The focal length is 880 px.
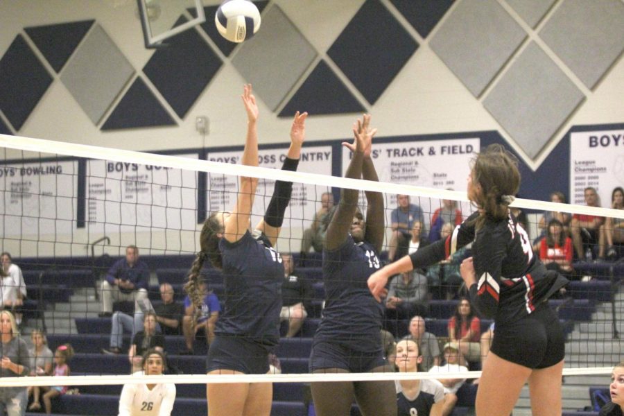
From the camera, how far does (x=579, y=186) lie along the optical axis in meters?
15.0

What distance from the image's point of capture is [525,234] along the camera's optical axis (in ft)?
15.1

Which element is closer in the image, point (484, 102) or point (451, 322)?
point (451, 322)

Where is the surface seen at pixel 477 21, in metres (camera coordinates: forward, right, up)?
(15.74, 2.96, 3.34)

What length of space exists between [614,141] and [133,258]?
829cm

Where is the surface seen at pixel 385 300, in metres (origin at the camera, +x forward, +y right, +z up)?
(11.30, 0.95, -1.19)

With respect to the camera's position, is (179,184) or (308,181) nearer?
(308,181)

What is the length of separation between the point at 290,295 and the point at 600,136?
6.23m

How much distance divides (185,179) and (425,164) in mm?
4602

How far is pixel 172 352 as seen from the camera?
44.1ft

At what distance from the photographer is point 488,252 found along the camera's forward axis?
443cm

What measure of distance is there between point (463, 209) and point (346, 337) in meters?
9.40

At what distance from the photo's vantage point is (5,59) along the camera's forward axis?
1942 centimetres

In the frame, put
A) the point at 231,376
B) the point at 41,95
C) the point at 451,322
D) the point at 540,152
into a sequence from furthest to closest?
the point at 41,95, the point at 540,152, the point at 451,322, the point at 231,376

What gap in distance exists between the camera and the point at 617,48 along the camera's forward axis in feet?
48.8

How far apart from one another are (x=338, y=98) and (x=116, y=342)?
627cm

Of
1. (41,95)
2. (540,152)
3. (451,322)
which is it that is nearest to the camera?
(451,322)

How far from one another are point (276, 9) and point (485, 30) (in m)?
4.14

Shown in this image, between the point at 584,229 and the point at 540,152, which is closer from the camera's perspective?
the point at 584,229

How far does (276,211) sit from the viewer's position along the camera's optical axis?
566 centimetres

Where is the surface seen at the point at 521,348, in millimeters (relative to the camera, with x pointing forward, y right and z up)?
(4395, 1044, -701)

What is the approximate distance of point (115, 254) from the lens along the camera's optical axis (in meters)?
17.3

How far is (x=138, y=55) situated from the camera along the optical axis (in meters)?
18.3
